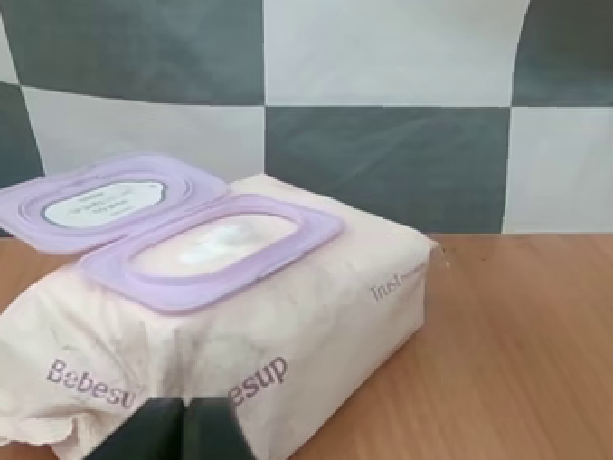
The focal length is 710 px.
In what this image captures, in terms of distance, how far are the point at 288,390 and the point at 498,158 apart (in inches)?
9.92

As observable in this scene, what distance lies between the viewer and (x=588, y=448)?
297 millimetres

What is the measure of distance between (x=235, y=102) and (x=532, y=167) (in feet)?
0.63

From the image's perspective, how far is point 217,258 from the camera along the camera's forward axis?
0.28 m

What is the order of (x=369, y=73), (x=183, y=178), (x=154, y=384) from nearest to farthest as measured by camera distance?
1. (x=154, y=384)
2. (x=183, y=178)
3. (x=369, y=73)

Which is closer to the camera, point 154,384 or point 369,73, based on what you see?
point 154,384

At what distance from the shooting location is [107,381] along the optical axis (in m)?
0.24

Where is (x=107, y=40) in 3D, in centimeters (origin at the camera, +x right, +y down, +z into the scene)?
(-11.4, -10.7, 40.9)

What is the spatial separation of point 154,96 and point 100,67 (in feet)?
0.11

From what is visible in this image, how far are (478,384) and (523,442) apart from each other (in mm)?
40

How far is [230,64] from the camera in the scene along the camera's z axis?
0.42 meters

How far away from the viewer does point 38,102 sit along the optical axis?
426mm

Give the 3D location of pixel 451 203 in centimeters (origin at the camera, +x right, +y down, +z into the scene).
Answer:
(9.2, -1.6, 45.8)

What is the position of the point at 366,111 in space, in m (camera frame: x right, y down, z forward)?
(0.036, -0.071, 0.437)

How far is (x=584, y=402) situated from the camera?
323mm

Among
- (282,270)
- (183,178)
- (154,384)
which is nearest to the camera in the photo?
(154,384)

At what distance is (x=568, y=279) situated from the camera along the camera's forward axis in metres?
0.42

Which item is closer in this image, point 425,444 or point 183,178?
point 425,444

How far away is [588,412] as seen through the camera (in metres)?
0.32

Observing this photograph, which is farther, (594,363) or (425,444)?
(594,363)

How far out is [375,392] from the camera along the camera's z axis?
323 millimetres

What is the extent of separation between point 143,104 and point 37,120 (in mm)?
69

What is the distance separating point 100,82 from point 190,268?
195 millimetres
